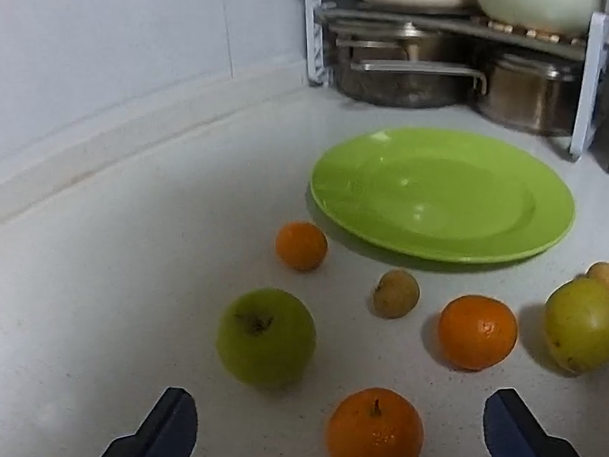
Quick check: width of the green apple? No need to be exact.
~5 cm.
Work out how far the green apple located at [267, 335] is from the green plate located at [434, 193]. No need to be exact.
~22 cm.
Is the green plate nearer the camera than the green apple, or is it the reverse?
The green apple.
